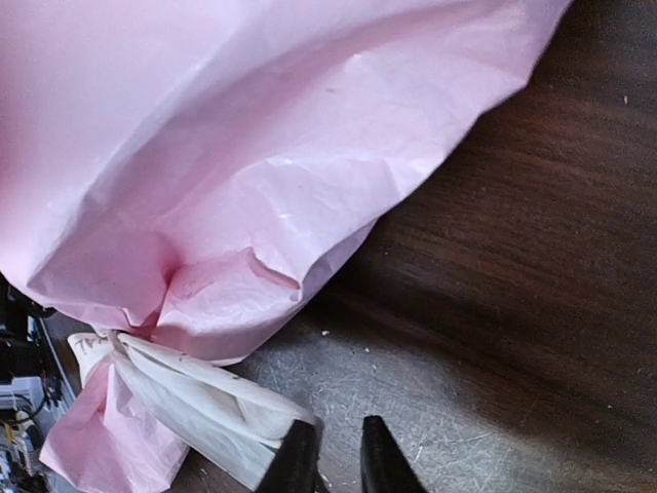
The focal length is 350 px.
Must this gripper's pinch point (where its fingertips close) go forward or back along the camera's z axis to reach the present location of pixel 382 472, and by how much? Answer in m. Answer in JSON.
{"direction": "back", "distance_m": 0.029}

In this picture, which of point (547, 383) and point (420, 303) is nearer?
point (547, 383)

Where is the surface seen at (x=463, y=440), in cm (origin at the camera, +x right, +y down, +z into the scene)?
(5.1, 7.7, 11.6)

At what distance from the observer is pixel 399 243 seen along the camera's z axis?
0.140 metres

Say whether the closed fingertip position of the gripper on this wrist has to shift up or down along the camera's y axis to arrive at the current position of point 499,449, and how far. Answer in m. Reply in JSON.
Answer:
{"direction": "down", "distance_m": 0.024}

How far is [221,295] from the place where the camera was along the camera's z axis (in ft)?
0.423

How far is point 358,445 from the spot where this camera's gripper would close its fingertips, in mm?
60

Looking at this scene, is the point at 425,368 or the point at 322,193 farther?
the point at 425,368

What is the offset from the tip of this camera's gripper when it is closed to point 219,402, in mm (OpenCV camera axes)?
(-40, -2, 12)

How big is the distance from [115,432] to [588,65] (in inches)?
11.99

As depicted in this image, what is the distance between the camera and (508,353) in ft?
0.369

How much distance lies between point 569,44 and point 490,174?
0.231 feet

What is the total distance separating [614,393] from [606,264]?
0.047 metres

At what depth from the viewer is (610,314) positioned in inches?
3.69

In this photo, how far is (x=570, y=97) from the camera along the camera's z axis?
0.347 ft

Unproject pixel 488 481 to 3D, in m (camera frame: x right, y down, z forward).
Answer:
(0.062, 0.094, 0.107)

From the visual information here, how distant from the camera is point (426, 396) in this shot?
0.415ft

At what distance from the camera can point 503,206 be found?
11.9 centimetres

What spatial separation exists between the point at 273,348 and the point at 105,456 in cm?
14.3

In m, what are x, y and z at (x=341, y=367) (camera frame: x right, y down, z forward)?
(0.003, 0.054, 0.148)

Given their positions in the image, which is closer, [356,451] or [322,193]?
[322,193]

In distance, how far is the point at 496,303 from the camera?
0.384ft

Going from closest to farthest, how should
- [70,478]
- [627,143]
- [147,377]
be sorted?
[627,143]
[147,377]
[70,478]

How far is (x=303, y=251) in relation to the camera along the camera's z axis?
0.370ft

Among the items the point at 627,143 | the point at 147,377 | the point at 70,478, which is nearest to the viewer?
the point at 627,143

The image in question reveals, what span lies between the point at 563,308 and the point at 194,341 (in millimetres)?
145

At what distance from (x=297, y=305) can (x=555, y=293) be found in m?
0.094
